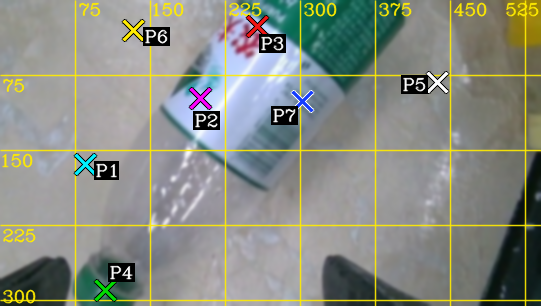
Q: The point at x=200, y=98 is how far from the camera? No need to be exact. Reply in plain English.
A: The camera is 7 inches from the point at x=200, y=98.
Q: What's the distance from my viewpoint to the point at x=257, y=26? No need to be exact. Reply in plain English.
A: 7 inches.
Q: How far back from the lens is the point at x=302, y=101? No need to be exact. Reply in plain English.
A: About 7 inches from the camera.
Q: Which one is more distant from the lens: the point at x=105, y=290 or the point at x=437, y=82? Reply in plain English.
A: The point at x=437, y=82 is the farther one.
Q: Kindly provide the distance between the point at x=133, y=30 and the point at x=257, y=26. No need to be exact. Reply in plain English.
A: Roughly 4 inches.
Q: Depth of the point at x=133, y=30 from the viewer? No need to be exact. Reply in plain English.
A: Around 10 inches.
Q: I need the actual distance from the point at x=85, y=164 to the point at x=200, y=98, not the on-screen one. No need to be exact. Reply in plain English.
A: roughly 4 inches
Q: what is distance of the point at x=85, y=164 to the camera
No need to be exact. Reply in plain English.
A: It's 10 inches away.
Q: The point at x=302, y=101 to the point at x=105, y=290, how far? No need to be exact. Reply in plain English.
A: About 5 inches apart.
